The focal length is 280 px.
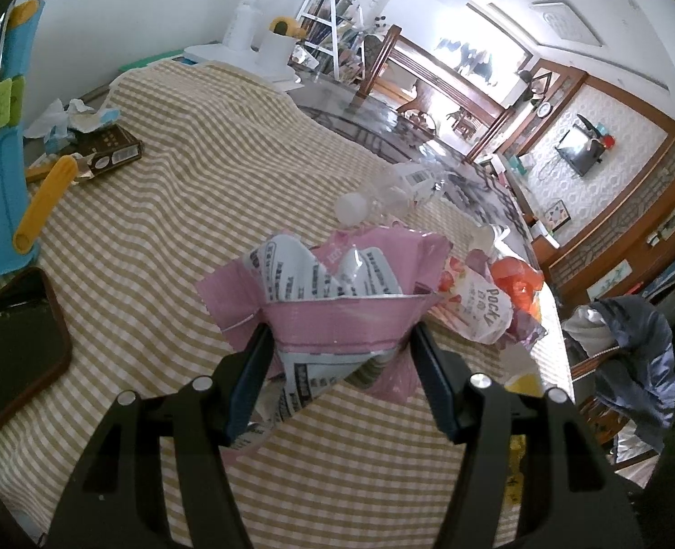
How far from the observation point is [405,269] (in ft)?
0.337

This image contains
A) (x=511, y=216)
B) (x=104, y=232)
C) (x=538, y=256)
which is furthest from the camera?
(x=538, y=256)

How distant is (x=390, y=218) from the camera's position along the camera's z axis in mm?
307

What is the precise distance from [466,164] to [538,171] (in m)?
3.351

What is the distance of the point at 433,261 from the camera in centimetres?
11.6

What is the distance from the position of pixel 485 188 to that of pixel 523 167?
11.446 feet

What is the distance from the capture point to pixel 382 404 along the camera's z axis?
19.0cm

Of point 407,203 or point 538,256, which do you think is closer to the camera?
point 407,203

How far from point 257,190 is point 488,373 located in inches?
11.97

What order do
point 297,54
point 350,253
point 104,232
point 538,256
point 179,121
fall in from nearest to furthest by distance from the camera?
point 350,253 → point 104,232 → point 179,121 → point 297,54 → point 538,256

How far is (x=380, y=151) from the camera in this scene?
43.1cm

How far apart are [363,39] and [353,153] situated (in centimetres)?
162.9

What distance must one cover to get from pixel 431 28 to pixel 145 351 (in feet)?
13.002

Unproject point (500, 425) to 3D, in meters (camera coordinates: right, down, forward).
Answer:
(0.041, 0.040, 0.055)

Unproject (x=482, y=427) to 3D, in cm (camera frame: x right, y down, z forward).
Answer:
(3.6, 3.9, 5.6)

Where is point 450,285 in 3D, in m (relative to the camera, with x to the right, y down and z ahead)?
(0.100, 0.011, 0.232)

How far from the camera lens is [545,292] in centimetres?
43.5

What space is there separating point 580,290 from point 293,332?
9.274 ft

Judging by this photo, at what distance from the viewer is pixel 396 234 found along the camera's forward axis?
10.9 centimetres

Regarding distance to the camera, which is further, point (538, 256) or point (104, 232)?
point (538, 256)

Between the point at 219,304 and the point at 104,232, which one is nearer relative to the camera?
the point at 219,304

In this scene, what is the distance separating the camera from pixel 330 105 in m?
0.463

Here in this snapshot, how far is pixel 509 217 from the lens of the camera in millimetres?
566
